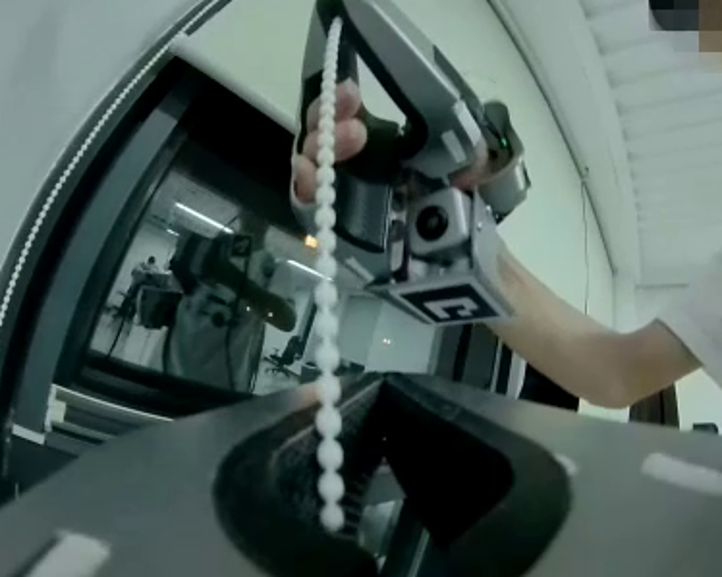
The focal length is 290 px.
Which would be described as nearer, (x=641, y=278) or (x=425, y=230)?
(x=425, y=230)

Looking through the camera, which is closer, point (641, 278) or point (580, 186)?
point (580, 186)

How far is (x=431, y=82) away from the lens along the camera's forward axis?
0.113m

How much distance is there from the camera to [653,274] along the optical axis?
2375mm

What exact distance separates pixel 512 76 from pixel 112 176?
107.6 cm

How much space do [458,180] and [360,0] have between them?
10.4 centimetres

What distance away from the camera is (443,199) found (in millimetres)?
133

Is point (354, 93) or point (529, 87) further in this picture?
point (529, 87)

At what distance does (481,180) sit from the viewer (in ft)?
0.457

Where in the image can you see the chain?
(325, 246)

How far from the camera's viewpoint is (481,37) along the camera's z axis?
0.591 metres

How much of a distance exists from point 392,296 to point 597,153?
1.764 metres

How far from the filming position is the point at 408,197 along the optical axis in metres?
0.157

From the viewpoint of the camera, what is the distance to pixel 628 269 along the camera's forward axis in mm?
2237

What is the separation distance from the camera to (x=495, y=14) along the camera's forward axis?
69.9 cm

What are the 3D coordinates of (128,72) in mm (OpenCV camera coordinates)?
(-205, -173, 170)

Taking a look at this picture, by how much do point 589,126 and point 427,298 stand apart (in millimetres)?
1616

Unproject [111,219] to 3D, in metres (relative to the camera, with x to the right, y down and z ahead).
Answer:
(-0.212, -0.049, 0.201)
